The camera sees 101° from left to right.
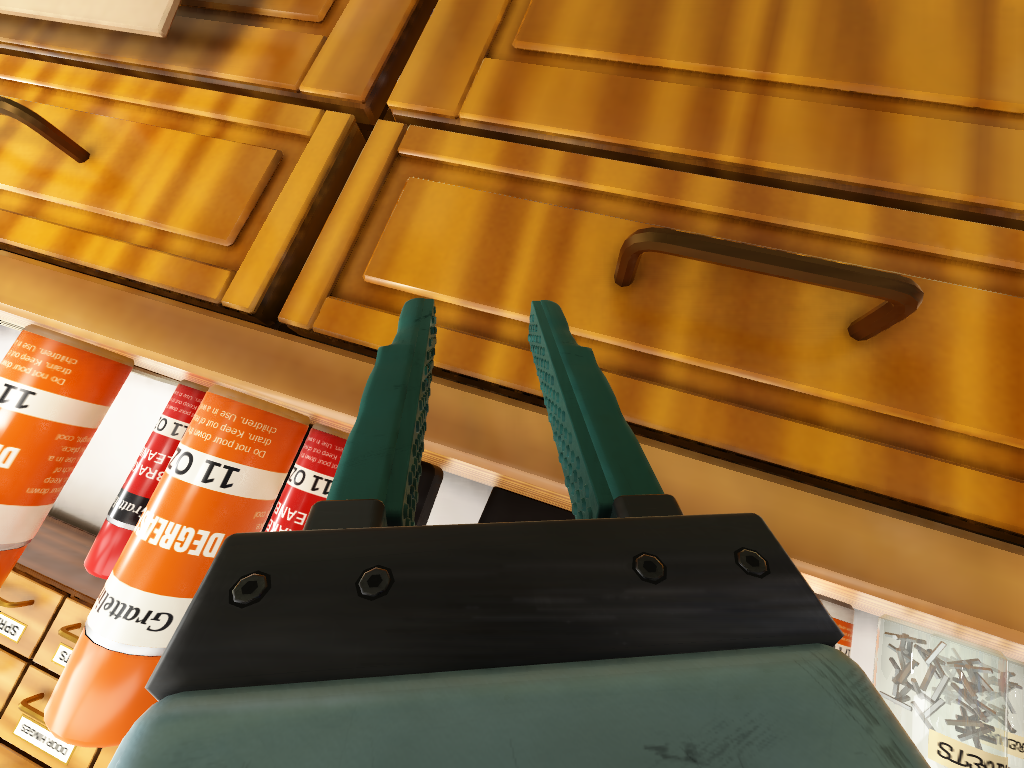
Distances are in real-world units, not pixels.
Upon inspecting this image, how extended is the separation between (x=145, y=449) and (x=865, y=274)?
58.9 cm

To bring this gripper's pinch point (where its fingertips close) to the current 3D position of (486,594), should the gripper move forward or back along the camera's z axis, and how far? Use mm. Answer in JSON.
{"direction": "back", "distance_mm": 112}

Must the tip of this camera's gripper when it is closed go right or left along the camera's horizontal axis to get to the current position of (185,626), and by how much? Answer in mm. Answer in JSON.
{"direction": "left", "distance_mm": 26}

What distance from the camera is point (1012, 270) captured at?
20.1 cm

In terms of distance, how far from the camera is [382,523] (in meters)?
0.074

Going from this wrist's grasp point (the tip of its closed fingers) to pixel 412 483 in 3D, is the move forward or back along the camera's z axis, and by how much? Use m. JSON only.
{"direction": "back", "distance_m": 0.078}

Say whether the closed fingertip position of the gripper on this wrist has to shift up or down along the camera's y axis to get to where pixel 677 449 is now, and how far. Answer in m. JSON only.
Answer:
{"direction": "down", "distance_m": 0.054}

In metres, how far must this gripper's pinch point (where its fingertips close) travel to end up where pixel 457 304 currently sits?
0.065

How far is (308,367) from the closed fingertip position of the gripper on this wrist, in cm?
10.4

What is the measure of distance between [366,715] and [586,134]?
27.8 cm

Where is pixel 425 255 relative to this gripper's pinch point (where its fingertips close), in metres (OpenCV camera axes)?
(-0.036, -0.046, 0.068)

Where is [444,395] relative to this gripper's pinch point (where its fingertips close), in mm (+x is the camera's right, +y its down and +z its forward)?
(-21, 31, 36)

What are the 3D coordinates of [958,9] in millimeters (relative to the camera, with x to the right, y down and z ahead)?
(258, -217, 245)

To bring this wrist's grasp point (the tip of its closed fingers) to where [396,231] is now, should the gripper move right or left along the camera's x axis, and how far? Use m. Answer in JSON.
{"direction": "left", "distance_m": 0.054}

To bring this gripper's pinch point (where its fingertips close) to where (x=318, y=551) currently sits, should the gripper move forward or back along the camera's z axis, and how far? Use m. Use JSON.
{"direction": "back", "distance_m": 0.108}

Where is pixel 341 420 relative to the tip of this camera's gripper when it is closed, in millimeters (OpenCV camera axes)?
(-72, 43, 41)

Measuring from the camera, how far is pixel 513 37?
0.282 meters

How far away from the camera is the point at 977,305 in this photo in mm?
195

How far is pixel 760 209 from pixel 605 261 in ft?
0.277

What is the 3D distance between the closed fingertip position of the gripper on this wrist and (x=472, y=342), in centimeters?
5.0
